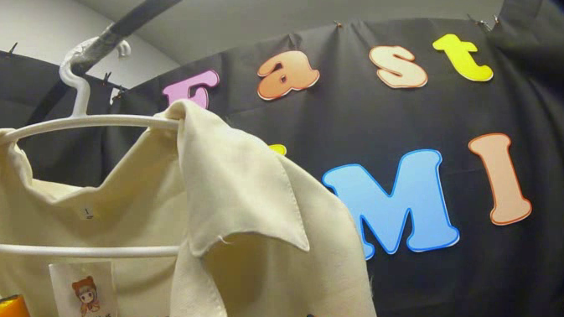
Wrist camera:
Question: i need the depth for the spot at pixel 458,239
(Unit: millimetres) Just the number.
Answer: 582

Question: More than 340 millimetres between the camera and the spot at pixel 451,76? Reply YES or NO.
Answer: YES

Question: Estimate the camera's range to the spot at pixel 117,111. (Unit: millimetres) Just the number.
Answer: 1148

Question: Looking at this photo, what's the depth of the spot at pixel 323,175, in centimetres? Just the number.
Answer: 75.6

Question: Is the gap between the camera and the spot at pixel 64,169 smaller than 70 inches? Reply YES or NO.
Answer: YES

